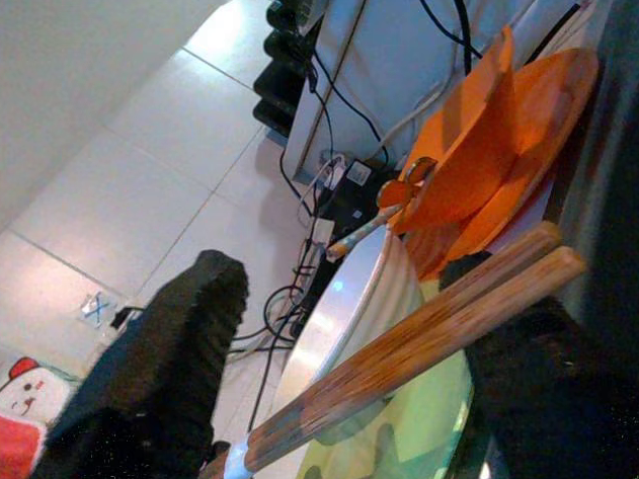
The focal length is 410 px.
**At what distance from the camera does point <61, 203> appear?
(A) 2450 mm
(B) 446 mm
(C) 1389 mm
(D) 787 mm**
(D) 787 mm

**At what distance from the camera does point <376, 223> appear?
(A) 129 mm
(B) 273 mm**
(B) 273 mm

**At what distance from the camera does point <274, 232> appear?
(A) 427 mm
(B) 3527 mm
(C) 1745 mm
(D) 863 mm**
(D) 863 mm

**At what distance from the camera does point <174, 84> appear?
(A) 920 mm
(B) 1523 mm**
(A) 920 mm

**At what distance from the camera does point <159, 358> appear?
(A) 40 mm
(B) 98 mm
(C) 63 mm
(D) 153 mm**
(C) 63 mm

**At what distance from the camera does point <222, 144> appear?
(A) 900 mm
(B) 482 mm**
(A) 900 mm

